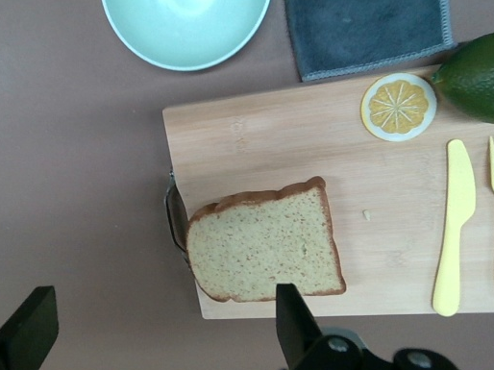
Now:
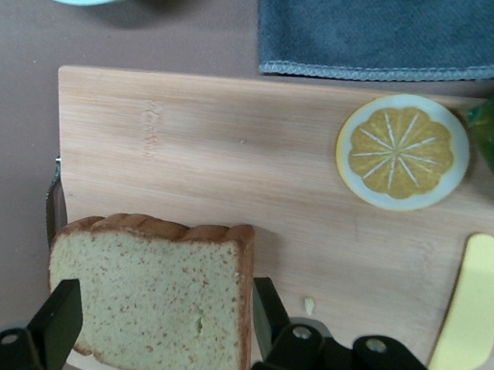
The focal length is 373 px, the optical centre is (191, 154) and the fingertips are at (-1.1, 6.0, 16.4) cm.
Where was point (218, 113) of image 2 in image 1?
[283, 113]
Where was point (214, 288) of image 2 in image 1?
[309, 221]
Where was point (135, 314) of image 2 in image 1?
[258, 258]
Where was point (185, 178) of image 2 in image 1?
[269, 159]
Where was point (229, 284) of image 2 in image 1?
[318, 215]
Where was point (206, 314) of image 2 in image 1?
[307, 240]
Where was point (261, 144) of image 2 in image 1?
[315, 124]
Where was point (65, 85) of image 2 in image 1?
[170, 120]
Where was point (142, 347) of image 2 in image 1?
[267, 279]
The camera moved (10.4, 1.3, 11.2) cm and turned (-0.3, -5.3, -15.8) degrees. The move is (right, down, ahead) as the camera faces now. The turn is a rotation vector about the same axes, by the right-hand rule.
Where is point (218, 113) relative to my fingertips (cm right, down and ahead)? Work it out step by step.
Same point in image 1: (283, 113)
Lens distortion: small
With the camera's turn undone = (283, 113) rotated by (0.3, 5.3, 15.8) degrees = (328, 142)
Disparity in x = 328 - 218 = 110 px
Pixels from centre = 328 - 191 = 137 px
Depth = (focal length * move right - pixels from centre * move ahead) / disparity = (373 * 10.4 - 137 * 11.2) / 110 = (3879.2 - 1534.4) / 110 = 2344.8 / 110 = 21.3 cm
Right of the camera = (x - centre x) * depth / focal length = (218 - 191) * 21.3 / 373 = 1.5 cm
Down from the camera = (y - centre y) * depth / focal length = (113 - 154) * 21.3 / 373 = -2.3 cm
From the fingertips = (right, down, depth) - fingertips = (1.5, -2.3, 21.3) - (-1.1, 6.0, 16.4) = (2.6, -8.3, 4.9) cm
Between the fingers? no
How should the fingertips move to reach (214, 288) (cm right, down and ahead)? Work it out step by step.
Same point in image 1: (309, 221)
Lens distortion: small
With the camera's turn undone = (309, 221) rotated by (0.3, 5.3, 15.8) degrees = (324, 256)
Disparity in x = 324 - 214 = 110 px
Pixels from centre = 324 - 191 = 133 px
Depth = (focal length * move right - pixels from centre * move ahead) / disparity = (373 * 10.4 - 133 * 11.2) / 110 = (3879.2 - 1489.6) / 110 = 2389.6 / 110 = 21.7 cm
Right of the camera = (x - centre x) * depth / focal length = (214 - 191) * 21.7 / 373 = 1.3 cm
Down from the camera = (y - centre y) * depth / focal length = (288 - 154) * 21.7 / 373 = 7.8 cm
From the fingertips = (right, down, depth) - fingertips = (1.3, 7.8, 21.7) - (-1.1, 6.0, 16.4) = (2.4, 1.8, 5.3) cm
Between the fingers? no
